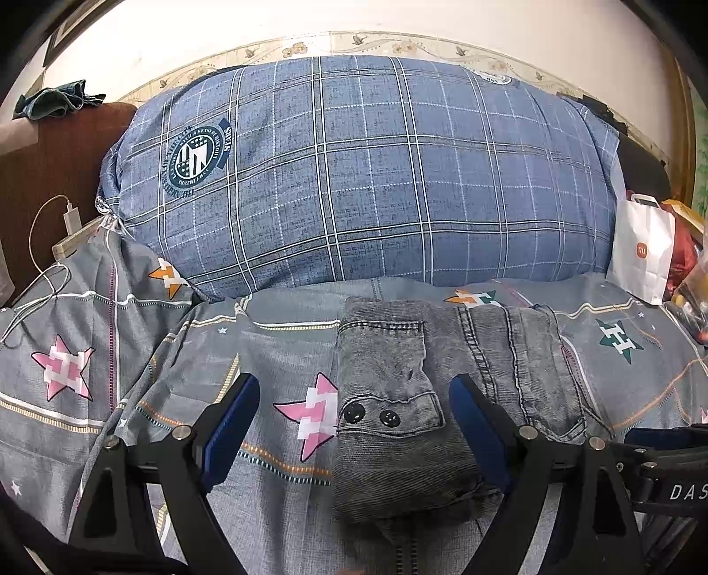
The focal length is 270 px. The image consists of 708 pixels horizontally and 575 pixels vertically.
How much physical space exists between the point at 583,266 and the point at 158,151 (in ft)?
2.919

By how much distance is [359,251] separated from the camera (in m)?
0.399

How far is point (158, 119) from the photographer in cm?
29.8

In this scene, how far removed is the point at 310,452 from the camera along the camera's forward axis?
203mm

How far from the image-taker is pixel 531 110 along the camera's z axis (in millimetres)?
347

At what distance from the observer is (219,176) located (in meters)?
0.345

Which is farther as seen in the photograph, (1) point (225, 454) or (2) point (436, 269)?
(2) point (436, 269)

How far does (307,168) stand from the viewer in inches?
13.71

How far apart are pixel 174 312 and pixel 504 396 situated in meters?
0.464

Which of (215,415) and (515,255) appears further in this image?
(515,255)

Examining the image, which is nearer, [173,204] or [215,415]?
[215,415]

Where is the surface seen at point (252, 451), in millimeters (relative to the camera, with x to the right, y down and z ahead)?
(-80, 117, 184)

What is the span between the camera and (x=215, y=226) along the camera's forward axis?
1.230 ft

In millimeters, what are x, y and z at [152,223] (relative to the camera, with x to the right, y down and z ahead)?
(-356, -144, 373)

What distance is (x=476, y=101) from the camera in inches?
13.00

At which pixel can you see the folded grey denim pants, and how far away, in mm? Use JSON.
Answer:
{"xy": [398, 424], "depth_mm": 161}

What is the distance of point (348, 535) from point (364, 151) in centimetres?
42.6

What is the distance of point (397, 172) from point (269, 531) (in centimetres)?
43.3

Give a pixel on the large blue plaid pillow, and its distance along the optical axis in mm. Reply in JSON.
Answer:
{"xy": [355, 176], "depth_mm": 357}

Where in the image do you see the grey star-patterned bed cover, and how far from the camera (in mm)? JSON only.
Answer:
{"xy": [132, 353], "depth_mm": 274}

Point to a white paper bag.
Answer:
[641,247]
